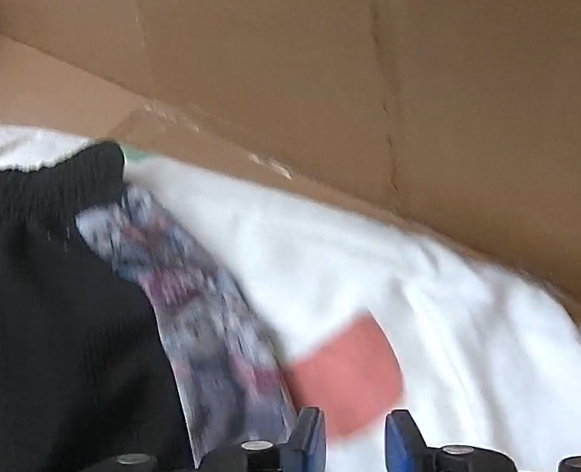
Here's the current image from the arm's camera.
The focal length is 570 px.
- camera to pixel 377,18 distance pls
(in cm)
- about 21.9cm
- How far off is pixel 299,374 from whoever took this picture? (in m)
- about 0.250m
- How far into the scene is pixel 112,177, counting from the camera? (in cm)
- about 30.4cm
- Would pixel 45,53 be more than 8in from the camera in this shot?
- yep
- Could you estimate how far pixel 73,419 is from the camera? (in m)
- about 0.225m
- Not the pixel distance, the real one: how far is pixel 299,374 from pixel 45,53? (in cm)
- about 42.4cm
